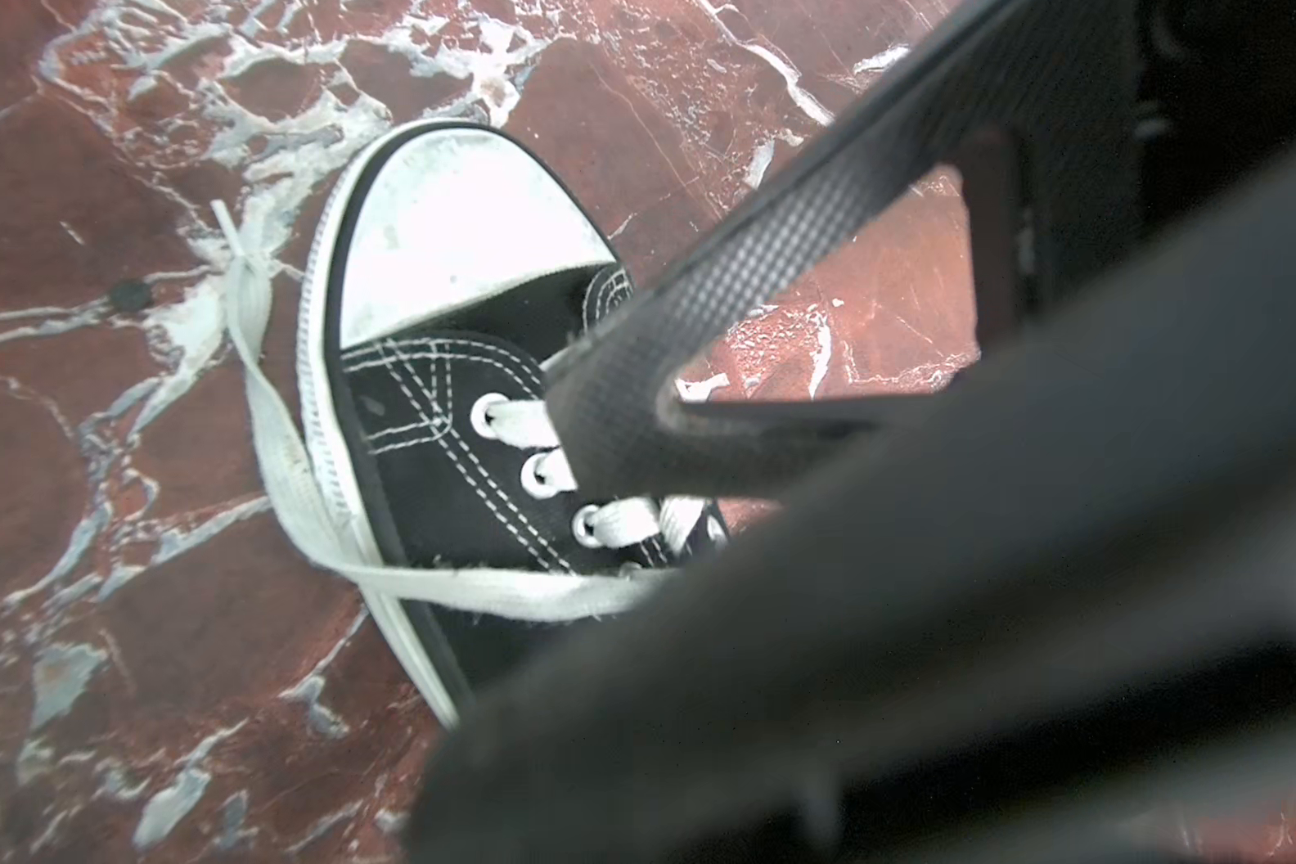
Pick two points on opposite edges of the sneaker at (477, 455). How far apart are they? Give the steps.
Real size ~ 11.1 cm
Endpoints: (354, 162), (554, 636)
Size in pixels = sqrt((554 - 354)**2 + (636 - 162)**2) = 514 px
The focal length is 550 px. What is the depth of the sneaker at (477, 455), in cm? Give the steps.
Depth = focal length * real size / size in pixels = 550 * 11.1 / 514 = 11.9 cm
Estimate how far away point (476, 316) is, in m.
0.126
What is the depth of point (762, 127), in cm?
25.3
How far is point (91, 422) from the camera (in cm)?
12.3
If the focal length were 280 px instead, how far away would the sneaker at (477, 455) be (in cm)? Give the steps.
Depth = focal length * real size / size in pixels = 280 * 11.1 / 514 = 6.0 cm
